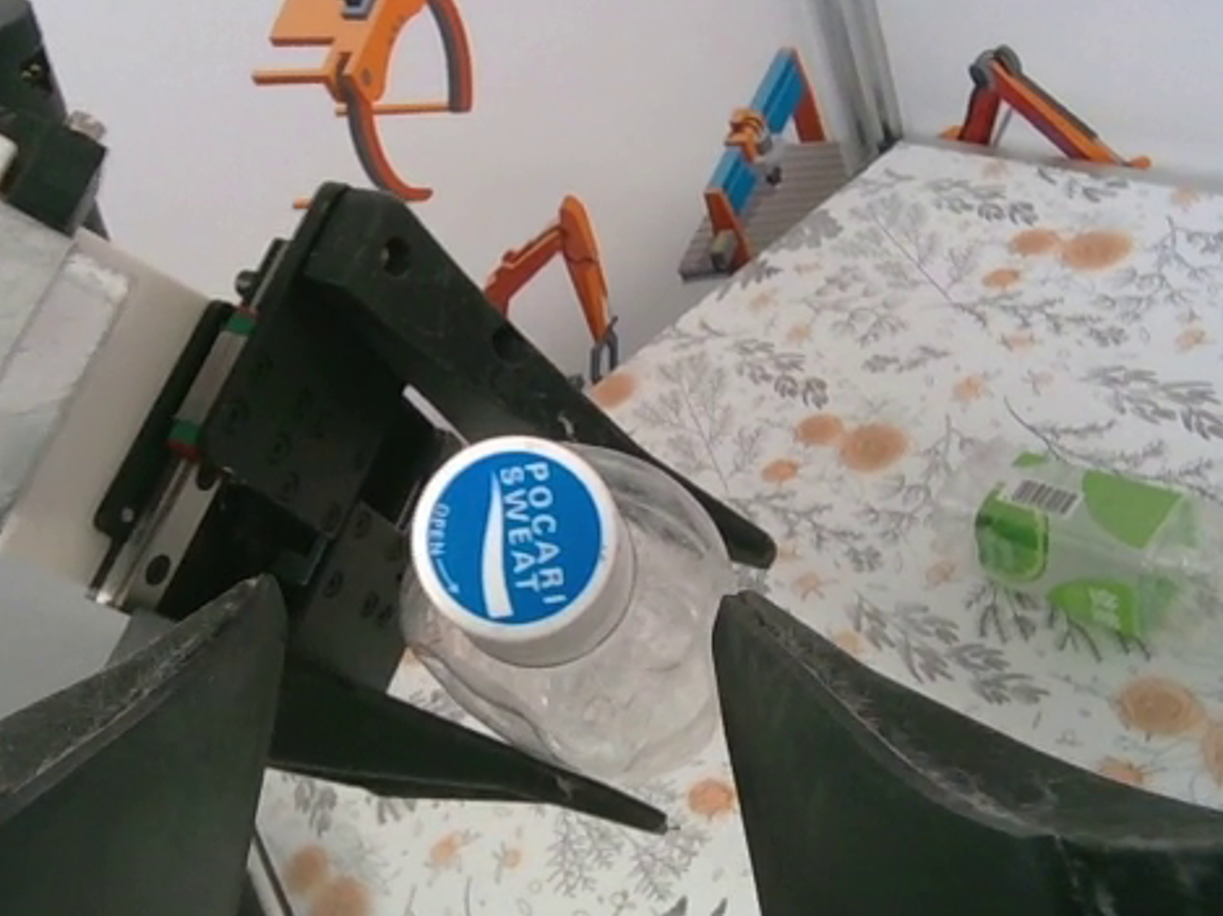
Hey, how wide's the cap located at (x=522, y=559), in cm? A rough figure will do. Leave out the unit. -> 3
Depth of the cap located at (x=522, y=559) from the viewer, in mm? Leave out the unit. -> 142
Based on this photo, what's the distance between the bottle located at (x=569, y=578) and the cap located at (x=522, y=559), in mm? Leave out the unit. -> 7
